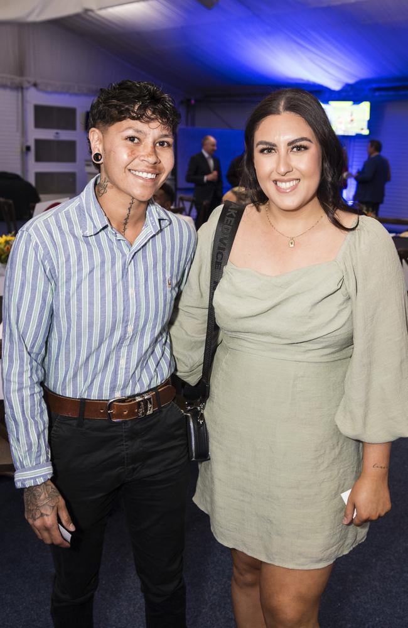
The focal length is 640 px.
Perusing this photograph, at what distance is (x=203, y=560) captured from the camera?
2.51 meters

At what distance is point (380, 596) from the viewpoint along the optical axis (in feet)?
7.63

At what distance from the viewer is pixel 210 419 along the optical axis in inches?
63.6

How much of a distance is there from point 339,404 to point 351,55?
10.8m

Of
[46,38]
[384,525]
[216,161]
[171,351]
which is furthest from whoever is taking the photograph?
[46,38]

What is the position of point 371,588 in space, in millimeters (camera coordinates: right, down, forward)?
(620, 1016, 2371)

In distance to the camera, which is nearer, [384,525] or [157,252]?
[157,252]

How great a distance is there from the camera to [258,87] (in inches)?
558

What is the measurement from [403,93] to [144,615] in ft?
37.8

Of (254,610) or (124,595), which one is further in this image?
(124,595)

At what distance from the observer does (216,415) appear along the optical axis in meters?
1.60

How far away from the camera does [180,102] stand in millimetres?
15562

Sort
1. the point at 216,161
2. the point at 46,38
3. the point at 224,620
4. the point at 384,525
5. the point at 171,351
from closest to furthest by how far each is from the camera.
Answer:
the point at 171,351 → the point at 224,620 → the point at 384,525 → the point at 216,161 → the point at 46,38

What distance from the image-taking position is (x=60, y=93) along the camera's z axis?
13.8m

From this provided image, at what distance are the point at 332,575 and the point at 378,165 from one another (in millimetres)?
8522

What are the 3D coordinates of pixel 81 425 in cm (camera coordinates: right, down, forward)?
(-28, 25, 145)

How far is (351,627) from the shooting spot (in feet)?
7.11

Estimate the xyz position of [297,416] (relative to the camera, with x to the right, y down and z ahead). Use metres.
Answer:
(0.22, 0.24, 1.49)

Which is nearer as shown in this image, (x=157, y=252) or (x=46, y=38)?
(x=157, y=252)

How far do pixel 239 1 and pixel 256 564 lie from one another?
9.75 meters

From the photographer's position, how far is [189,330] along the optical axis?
5.42 feet

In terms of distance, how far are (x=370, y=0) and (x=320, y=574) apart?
9.03 m

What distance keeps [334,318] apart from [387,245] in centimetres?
20
